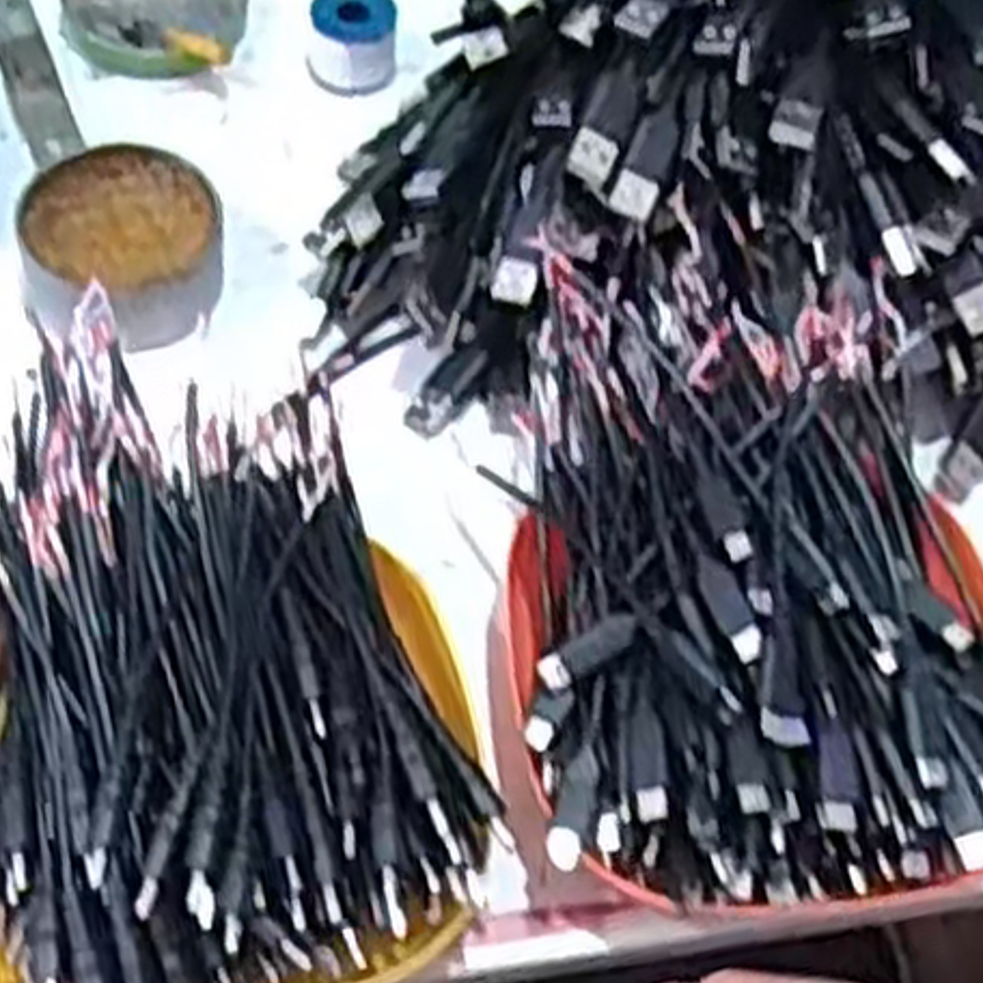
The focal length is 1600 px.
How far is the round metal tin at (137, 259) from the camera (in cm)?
51.3
